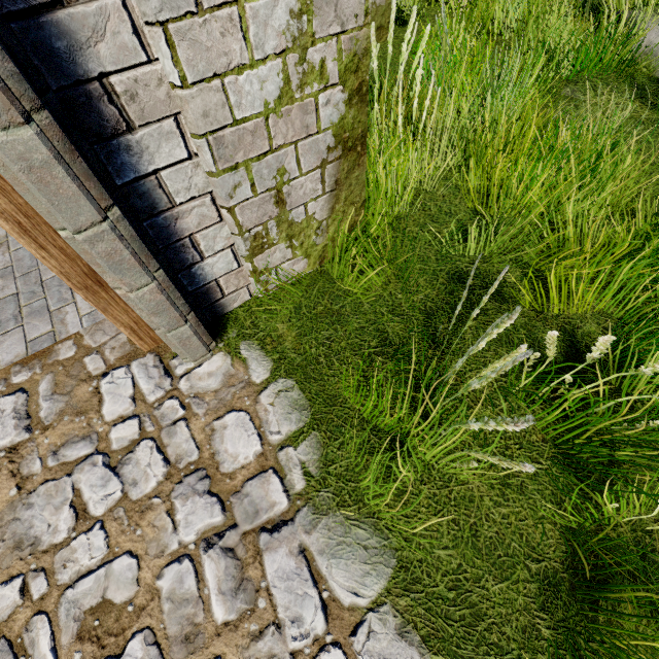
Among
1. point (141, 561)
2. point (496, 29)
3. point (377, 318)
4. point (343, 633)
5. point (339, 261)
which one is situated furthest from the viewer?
point (496, 29)

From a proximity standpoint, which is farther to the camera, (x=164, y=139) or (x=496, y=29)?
(x=496, y=29)

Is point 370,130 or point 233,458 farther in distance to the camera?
point 370,130

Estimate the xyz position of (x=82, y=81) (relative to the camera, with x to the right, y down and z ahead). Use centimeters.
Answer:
(-86, -87, 115)

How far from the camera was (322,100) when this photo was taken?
164 centimetres

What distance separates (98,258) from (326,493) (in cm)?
153

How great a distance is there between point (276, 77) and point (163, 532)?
2247mm

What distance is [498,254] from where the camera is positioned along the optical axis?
253 cm

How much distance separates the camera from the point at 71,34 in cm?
107

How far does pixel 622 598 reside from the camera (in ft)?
4.78

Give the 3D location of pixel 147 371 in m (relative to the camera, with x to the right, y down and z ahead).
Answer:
(-1.21, 0.28, 2.19)

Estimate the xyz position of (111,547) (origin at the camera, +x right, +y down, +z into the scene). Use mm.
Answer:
(-1101, 1101, 1666)

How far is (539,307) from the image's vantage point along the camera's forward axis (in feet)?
7.44

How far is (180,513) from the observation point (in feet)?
5.67

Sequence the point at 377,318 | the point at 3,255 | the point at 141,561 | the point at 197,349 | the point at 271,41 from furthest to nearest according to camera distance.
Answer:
1. the point at 3,255
2. the point at 377,318
3. the point at 197,349
4. the point at 141,561
5. the point at 271,41

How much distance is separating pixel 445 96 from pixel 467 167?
1100 mm

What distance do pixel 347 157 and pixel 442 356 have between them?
1.36m

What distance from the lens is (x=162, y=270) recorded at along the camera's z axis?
1618mm

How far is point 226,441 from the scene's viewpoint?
1903mm

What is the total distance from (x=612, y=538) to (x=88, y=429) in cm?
279

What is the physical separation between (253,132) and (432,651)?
244cm

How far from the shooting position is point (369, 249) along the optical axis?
7.88 ft

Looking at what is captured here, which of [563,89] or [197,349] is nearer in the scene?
[197,349]
